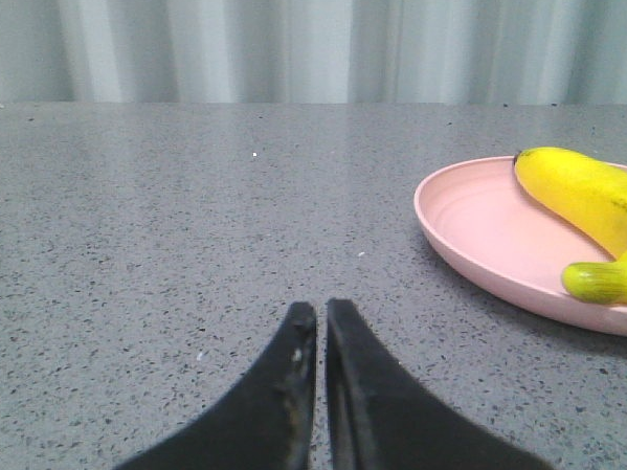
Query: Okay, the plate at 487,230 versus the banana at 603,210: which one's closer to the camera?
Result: The banana.
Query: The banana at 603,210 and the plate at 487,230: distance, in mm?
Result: 69 mm.
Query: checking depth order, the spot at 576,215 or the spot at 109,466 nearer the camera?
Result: The spot at 109,466.
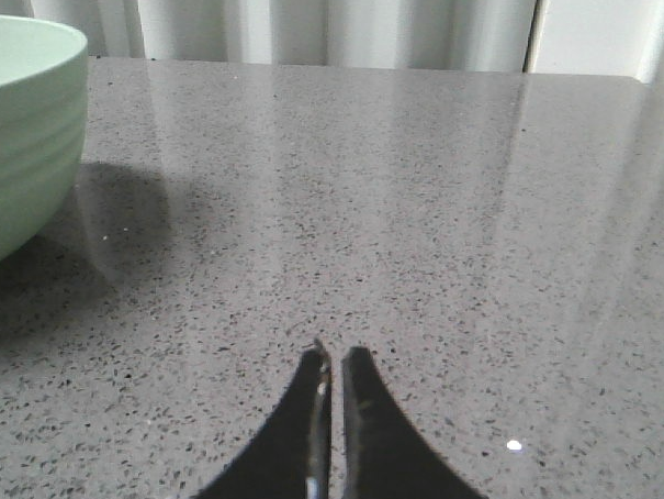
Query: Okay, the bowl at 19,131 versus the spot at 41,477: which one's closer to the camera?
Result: The spot at 41,477.
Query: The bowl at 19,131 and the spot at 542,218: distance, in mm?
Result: 260 mm.
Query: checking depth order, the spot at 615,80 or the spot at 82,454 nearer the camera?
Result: The spot at 82,454.
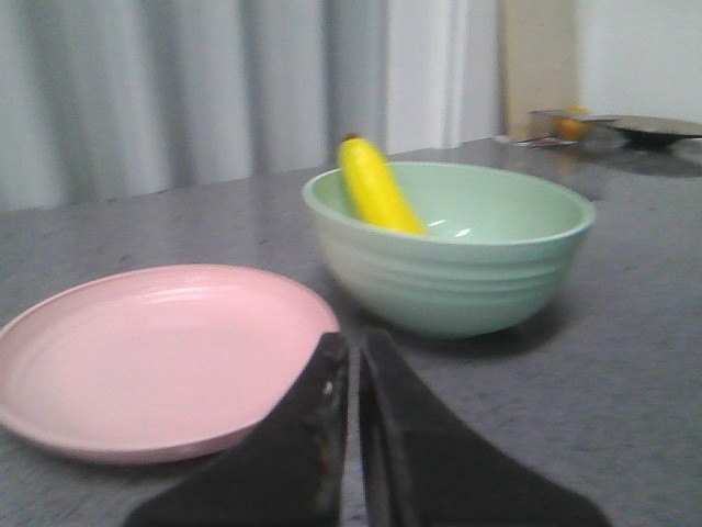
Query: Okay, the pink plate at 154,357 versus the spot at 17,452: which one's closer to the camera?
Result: The spot at 17,452.
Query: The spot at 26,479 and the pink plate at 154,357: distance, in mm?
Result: 97 mm.
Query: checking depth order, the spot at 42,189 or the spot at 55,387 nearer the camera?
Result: The spot at 55,387.
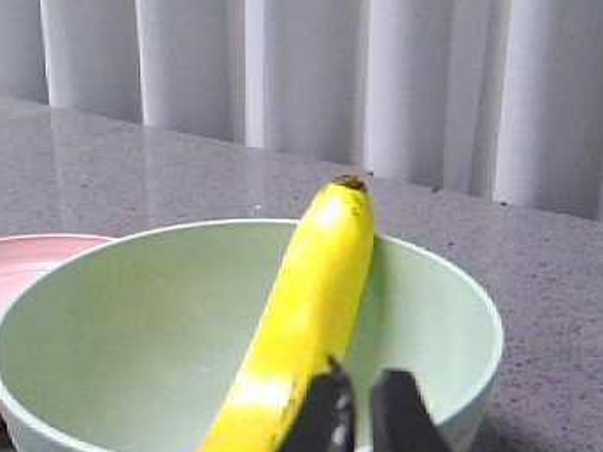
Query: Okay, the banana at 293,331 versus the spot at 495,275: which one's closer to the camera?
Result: The banana at 293,331.
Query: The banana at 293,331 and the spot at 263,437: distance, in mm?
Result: 50 mm.
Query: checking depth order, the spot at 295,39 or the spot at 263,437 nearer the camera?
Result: The spot at 263,437.
